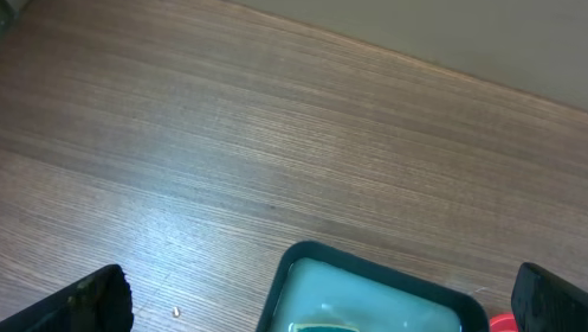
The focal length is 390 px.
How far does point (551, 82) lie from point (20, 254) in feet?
1.953

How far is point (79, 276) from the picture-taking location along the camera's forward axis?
0.370 m

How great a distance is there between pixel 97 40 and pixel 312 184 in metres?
0.318

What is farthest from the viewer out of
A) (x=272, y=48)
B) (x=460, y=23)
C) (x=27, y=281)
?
(x=272, y=48)

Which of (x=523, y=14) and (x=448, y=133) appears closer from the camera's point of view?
(x=523, y=14)

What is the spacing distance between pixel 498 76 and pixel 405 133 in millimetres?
151

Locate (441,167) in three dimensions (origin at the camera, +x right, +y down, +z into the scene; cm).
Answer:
(16.5, 0.2, 41.6)

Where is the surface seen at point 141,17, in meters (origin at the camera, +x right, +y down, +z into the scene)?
(-0.193, -0.189, 0.492)

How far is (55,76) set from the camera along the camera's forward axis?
45.5 centimetres

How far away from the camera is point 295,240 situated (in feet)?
1.261

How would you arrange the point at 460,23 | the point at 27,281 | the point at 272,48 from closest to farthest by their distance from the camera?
the point at 27,281, the point at 460,23, the point at 272,48

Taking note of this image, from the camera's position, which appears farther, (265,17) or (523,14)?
(265,17)

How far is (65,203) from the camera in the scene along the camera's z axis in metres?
0.397

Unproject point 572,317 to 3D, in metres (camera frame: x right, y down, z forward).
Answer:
(0.054, 0.029, 0.071)

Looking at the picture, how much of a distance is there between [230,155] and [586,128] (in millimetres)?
427

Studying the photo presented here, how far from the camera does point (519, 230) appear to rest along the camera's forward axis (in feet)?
1.277

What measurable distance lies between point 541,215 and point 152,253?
402 mm

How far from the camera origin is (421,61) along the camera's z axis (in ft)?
1.554

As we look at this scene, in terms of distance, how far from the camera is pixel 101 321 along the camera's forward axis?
0.088 meters

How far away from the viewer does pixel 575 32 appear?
36.9 cm

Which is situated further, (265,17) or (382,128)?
(265,17)

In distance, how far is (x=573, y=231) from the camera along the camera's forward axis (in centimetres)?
38.9

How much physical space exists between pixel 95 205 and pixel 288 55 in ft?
0.885
